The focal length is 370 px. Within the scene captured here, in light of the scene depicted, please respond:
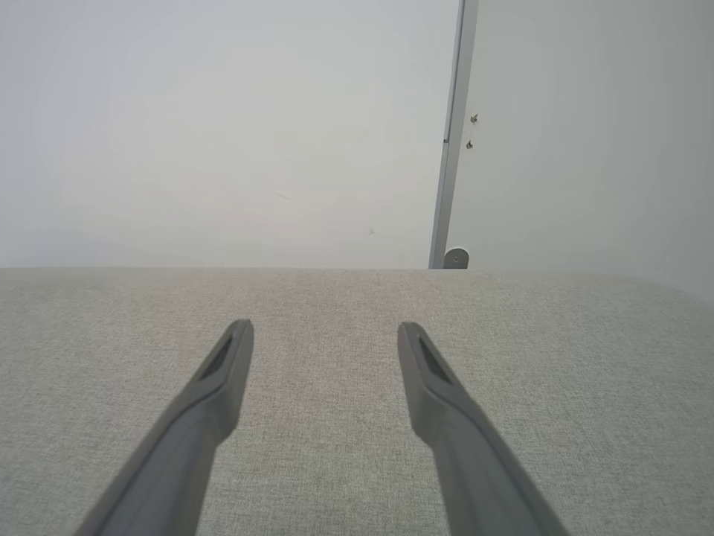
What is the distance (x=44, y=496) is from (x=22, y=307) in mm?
231

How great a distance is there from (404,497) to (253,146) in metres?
0.470

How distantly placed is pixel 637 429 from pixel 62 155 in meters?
0.724

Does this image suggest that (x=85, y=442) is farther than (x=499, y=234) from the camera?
No

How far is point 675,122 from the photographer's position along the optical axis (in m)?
0.562

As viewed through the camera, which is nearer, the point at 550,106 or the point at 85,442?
the point at 85,442

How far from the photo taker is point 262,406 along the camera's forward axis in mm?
234

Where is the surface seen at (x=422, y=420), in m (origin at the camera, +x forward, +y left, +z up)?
(0.084, -0.014, -0.034)

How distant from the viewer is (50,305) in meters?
0.325

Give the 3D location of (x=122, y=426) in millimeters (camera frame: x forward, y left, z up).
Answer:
(215, 146, -100)

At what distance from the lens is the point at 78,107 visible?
1.563 feet

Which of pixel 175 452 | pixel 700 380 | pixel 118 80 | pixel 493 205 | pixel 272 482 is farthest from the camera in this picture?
pixel 493 205

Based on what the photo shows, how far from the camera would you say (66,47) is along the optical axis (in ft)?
1.439

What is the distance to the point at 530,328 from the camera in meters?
0.304

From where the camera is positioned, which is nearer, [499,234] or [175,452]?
[175,452]

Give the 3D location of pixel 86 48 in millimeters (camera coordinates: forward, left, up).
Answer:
(442, 356, 291)

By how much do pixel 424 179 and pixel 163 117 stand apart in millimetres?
383

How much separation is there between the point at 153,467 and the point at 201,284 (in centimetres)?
32.5

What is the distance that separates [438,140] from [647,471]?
42.9 centimetres

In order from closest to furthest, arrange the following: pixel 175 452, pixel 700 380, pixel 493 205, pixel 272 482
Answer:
pixel 175 452 → pixel 272 482 → pixel 700 380 → pixel 493 205

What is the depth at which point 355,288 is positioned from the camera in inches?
13.94

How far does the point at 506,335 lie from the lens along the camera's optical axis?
297mm

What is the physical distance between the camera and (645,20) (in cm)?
50.0
